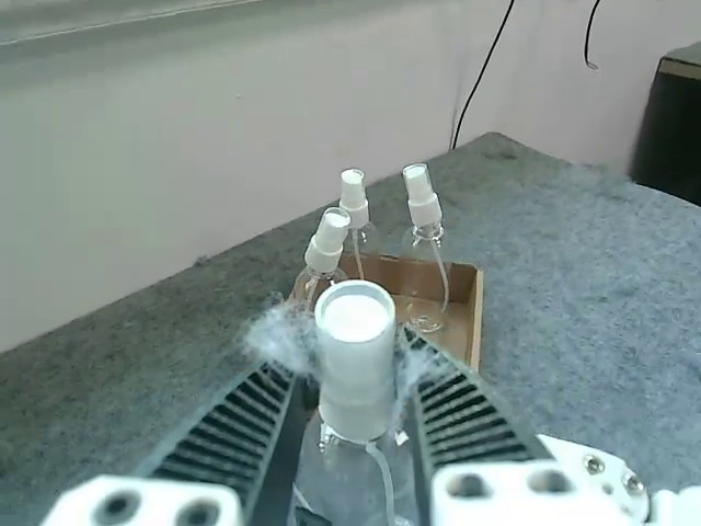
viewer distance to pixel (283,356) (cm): 12
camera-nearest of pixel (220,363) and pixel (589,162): pixel (220,363)
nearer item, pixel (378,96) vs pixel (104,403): pixel (104,403)
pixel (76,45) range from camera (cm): 37
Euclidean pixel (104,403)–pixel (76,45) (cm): 27
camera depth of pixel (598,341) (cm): 41
